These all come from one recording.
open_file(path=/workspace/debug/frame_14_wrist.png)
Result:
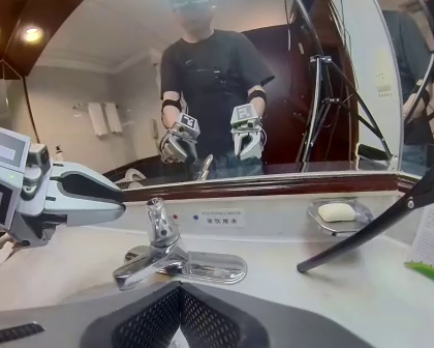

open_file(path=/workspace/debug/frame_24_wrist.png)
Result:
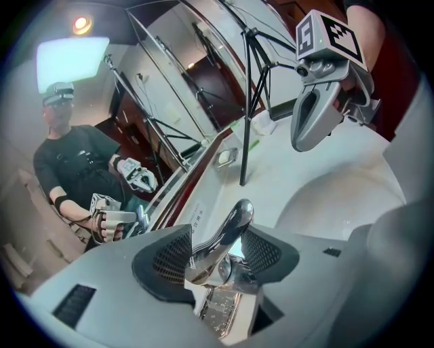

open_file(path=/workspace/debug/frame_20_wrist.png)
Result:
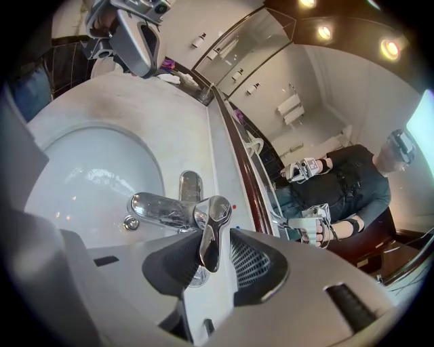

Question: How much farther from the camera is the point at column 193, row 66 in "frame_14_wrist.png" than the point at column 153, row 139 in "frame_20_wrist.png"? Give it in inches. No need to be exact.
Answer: 20

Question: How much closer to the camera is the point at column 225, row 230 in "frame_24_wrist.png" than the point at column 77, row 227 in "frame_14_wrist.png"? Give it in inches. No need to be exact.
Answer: 14

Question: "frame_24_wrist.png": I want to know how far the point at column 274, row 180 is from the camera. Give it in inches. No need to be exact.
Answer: 10

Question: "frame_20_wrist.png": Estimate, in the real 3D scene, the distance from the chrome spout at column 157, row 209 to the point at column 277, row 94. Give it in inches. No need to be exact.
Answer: 67

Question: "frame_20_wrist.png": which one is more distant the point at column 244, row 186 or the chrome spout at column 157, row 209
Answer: point at column 244, row 186

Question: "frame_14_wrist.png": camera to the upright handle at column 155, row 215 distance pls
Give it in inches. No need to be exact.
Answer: 9

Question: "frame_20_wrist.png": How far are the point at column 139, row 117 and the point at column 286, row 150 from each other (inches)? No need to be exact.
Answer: 75

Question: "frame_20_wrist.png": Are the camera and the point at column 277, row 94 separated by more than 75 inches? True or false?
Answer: false

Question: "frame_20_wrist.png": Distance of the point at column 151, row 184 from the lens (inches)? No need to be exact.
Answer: 9

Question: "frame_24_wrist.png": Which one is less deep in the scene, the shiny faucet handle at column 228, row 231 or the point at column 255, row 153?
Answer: shiny faucet handle at column 228, row 231

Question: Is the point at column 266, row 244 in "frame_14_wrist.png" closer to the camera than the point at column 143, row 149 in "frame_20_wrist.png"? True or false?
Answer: false

